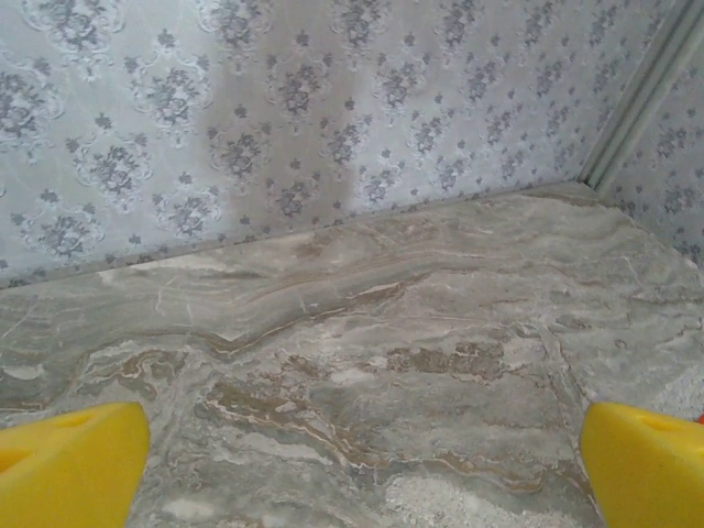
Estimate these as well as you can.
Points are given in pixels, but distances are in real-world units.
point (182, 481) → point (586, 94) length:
27.1 inches
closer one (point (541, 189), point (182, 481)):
point (182, 481)
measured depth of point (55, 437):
2.9 inches
